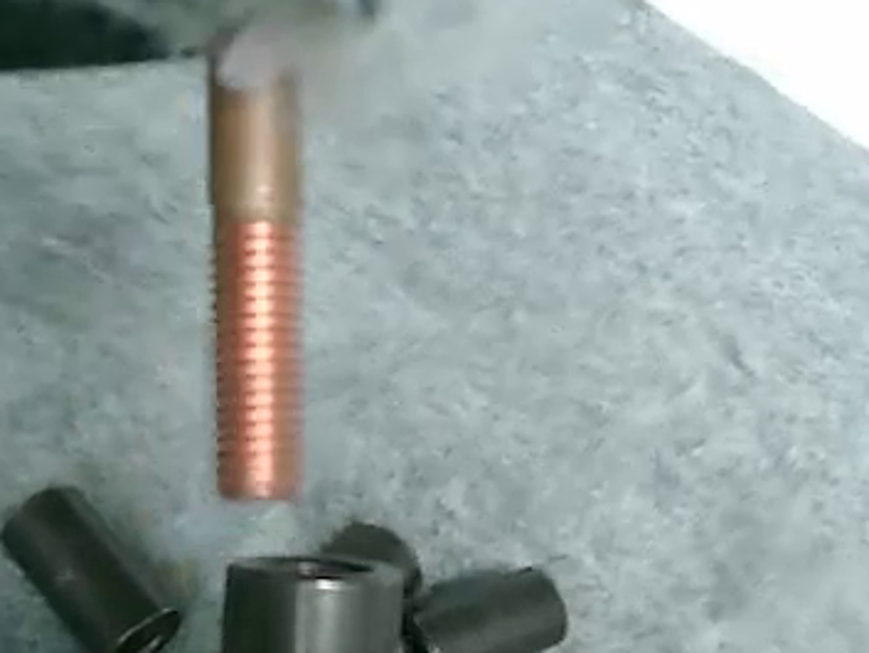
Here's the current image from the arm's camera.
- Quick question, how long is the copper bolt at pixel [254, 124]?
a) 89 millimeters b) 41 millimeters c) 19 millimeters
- b)
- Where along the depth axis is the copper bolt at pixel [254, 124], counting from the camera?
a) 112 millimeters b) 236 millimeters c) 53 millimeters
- a)
